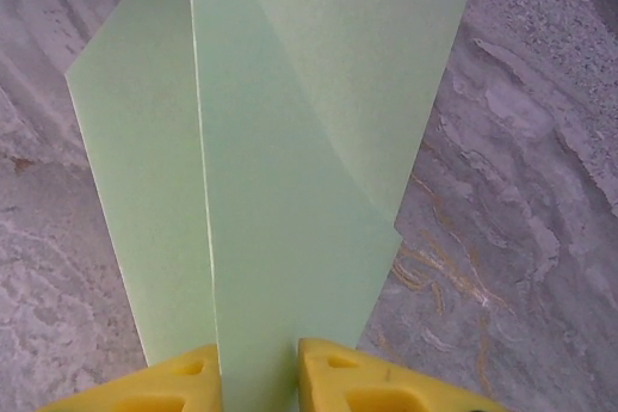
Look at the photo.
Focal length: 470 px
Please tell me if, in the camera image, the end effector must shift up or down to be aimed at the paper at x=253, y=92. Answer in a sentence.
Going by the hand-eye camera, the hand must shift toward the paper at x=253, y=92 up.
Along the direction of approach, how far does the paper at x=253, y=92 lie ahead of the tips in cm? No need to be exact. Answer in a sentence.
The axial distance from the jaws to the paper at x=253, y=92 is 4 cm.
